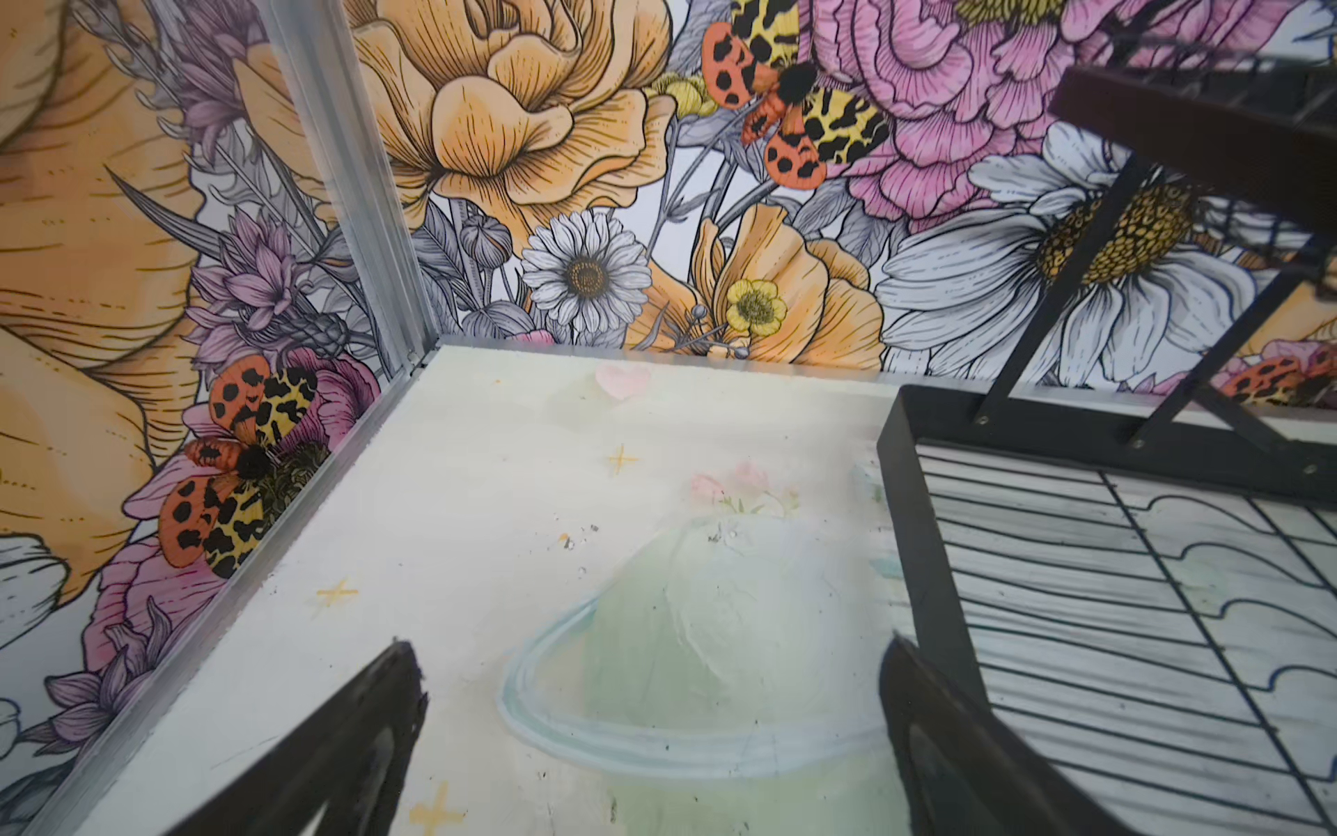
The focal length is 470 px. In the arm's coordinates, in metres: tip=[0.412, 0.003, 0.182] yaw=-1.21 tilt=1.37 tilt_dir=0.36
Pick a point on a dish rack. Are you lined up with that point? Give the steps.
Dish rack: pixel (913, 520)
Where the gripper would land if it went straight down: below the image
Gap right in the image ≈ 0.155 m
Gap up in the image ≈ 0.128 m
Image right, in the arm's axes = (cos(yaw), sin(yaw)) = (cos(-1.21), sin(-1.21)) = (0.353, -0.936)
Image up, in the arm's axes = (-sin(yaw), cos(yaw)) = (0.936, 0.353)
Move = gap right × image right + gap up × image up = 0.155 × (0.353, -0.936) + 0.128 × (0.936, 0.353) = (0.175, -0.100) m
Goal = tip + move = (0.412, 0.003) + (0.175, -0.100) = (0.587, -0.097) m
Length of the move = √(0.175² + (-0.100)²) = 0.202 m
Lined up (within 0.02 m)? 0.202 ≥ 0.02, so no
